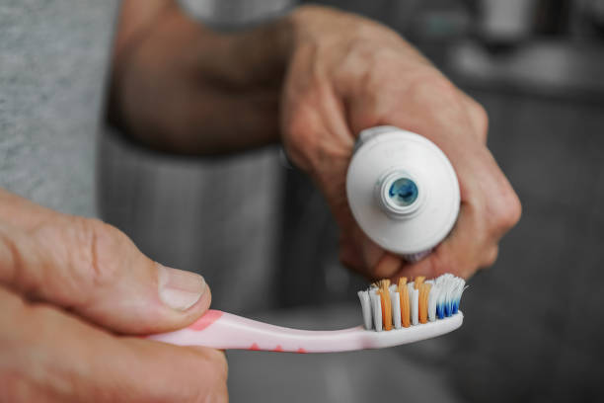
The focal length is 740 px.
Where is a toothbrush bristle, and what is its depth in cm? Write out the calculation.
Location: (411, 301)
Endpoints: (362, 310), (466, 287)
Size in the image = sqrt((466 - 362)^2 + (310 - 287)^2) = 107 px
Actual size ≈ 2.9 cm
Distance from the camera = focal length * actual size / size in the image = 740 * 2.9 / 107 = 20.1 cm
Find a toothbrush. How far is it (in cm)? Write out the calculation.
Location: (375, 331)
Endpoints: (147, 337), (458, 307)
Size in the image = sqrt((458 - 147)^2 + (337 - 307)^2) = 312 px
Actual size ≈ 8.5 cm
Distance from the camera = focal length * actual size / size in the image = 740 * 8.5 / 312 = 20.2 cm
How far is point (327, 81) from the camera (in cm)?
24.7
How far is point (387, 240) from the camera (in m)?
0.210
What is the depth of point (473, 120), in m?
0.228
